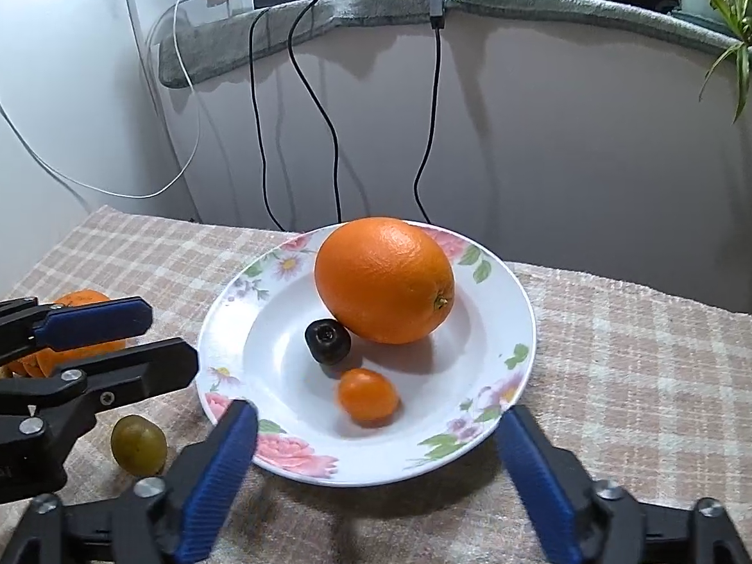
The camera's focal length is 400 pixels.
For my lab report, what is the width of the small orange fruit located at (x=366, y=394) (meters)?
0.029
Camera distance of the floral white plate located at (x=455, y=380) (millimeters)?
196
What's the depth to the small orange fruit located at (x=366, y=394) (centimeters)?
17.8
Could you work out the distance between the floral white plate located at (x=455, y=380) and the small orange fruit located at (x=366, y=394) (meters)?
0.048
